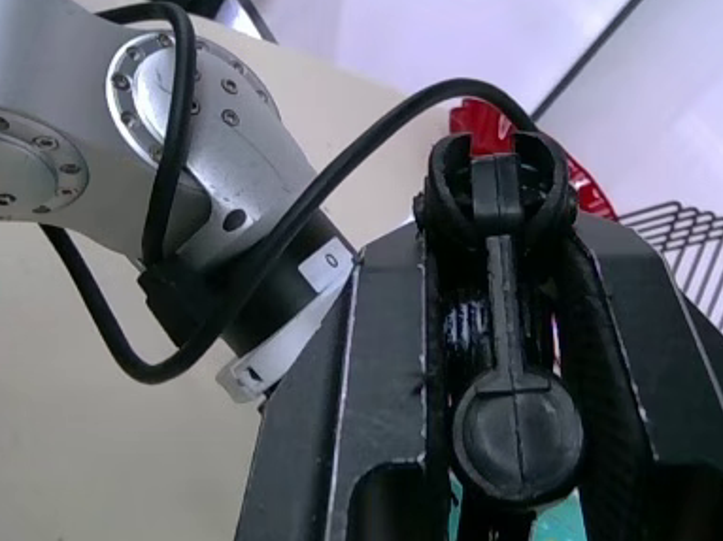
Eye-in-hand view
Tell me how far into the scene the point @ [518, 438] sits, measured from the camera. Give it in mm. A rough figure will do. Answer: 71 millimeters
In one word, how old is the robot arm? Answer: Unknown
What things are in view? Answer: A silver robot arm, a black cable, a black gripper mechanism, a red object, a dark wire rack and a bit of something teal are in view.
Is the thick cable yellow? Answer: No, it's black.
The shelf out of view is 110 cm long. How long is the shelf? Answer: The shelf is 110 cm long.
